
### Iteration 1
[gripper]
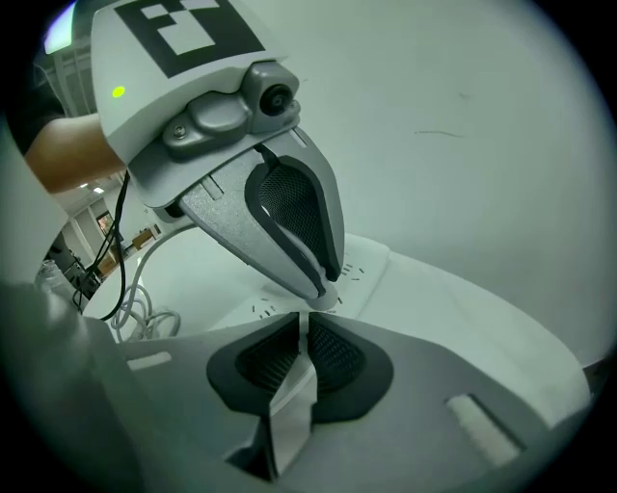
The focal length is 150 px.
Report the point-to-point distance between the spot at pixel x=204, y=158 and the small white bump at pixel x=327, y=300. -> 129mm
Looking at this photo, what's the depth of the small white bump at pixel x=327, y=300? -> 111mm
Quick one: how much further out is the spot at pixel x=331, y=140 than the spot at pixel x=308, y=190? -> 63mm
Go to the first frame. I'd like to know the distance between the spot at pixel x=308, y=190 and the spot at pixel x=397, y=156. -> 130mm
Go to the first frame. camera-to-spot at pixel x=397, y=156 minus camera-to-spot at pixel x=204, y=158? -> 78mm

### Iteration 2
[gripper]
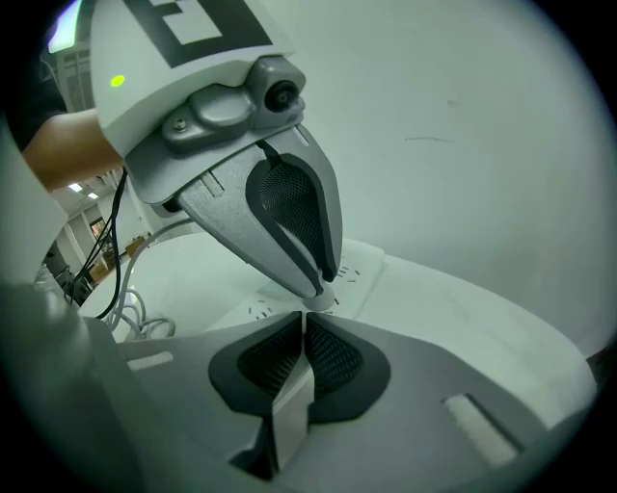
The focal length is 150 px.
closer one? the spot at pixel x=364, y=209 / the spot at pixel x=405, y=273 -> The spot at pixel x=405, y=273
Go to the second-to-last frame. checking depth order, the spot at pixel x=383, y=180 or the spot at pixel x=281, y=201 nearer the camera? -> The spot at pixel x=281, y=201
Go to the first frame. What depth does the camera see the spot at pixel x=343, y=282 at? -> 134mm
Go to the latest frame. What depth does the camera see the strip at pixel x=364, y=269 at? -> 147mm
